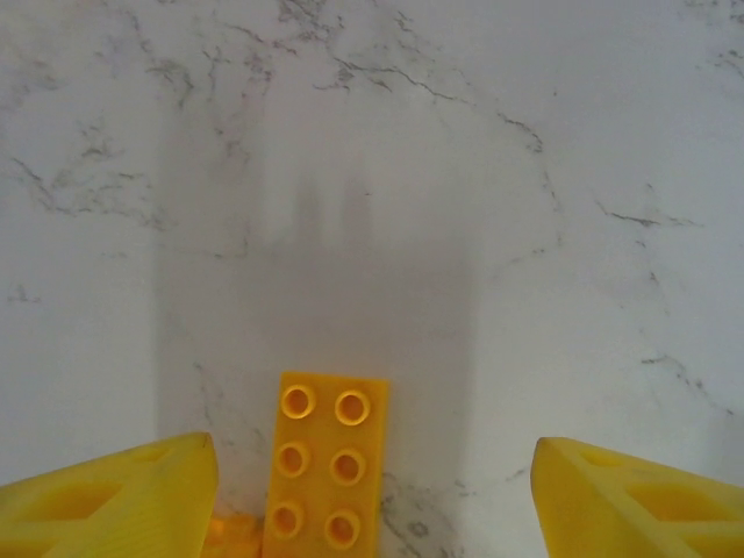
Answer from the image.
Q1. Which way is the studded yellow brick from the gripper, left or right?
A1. left

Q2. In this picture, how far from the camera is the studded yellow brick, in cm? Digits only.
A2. 12.6

